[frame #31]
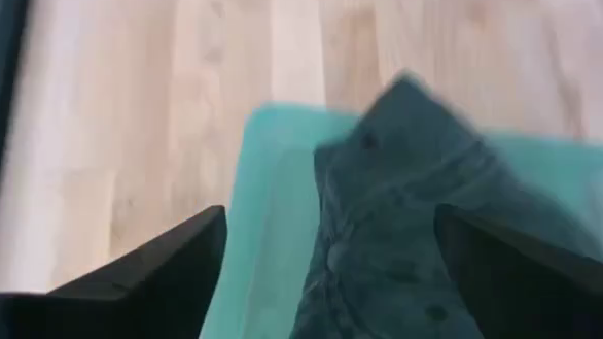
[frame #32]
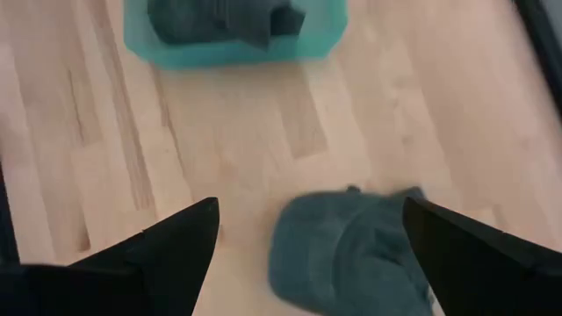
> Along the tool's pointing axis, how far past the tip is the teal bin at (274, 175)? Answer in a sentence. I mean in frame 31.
The approach-axis offset between the TCP and the teal bin at (274, 175) is 15.8 cm.
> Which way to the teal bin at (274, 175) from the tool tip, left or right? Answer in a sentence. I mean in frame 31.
Relative to the gripper, the teal bin at (274, 175) is on the left.
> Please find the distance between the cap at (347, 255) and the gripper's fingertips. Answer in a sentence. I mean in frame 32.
The gap from the gripper tips to the cap at (347, 255) is around 23.3 cm.
